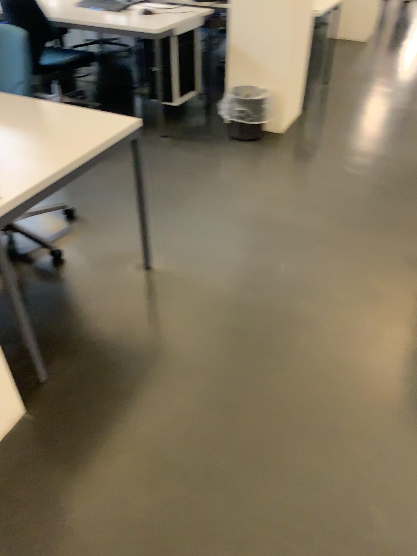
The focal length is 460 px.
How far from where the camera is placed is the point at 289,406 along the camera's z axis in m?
1.66

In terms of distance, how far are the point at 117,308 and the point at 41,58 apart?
2.30 meters

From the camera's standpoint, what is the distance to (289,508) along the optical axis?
4.53ft

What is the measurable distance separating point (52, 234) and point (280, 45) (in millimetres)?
2048

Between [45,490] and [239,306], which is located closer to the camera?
[45,490]

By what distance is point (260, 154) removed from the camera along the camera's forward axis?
130 inches

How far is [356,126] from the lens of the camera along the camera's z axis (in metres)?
3.72

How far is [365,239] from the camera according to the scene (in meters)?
2.50

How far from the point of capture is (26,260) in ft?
7.59

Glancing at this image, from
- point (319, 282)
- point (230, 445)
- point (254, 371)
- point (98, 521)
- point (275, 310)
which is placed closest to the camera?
point (98, 521)

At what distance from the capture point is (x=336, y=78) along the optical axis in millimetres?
4691

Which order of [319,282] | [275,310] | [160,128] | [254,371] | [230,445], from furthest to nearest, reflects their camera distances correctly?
[160,128] > [319,282] > [275,310] > [254,371] > [230,445]

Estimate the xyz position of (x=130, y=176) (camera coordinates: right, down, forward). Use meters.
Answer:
(-0.51, -0.63, 3.05)

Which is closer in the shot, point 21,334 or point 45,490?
point 45,490

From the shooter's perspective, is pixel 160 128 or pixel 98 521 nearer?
pixel 98 521

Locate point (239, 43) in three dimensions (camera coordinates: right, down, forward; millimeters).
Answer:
(225, -1640, 3326)

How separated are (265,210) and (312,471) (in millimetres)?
1587

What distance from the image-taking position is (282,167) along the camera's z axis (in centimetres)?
314

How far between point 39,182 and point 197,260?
40.4 inches

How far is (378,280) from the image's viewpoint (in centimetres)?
222

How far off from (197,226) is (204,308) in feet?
2.20

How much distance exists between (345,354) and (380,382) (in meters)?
0.17

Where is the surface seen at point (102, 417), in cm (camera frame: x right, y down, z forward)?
(-37, 50, 162)
